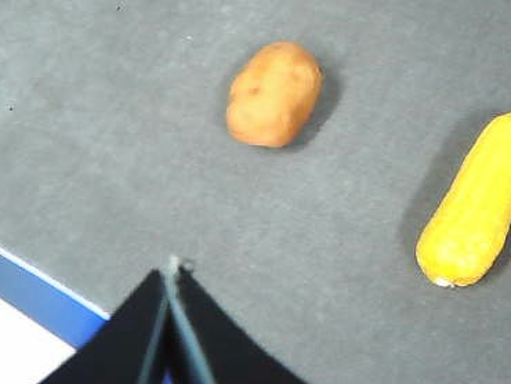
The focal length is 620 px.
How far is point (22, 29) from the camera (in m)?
0.628
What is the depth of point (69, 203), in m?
0.512
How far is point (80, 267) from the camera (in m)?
0.482
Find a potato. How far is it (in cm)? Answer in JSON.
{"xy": [272, 97], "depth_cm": 44.8}
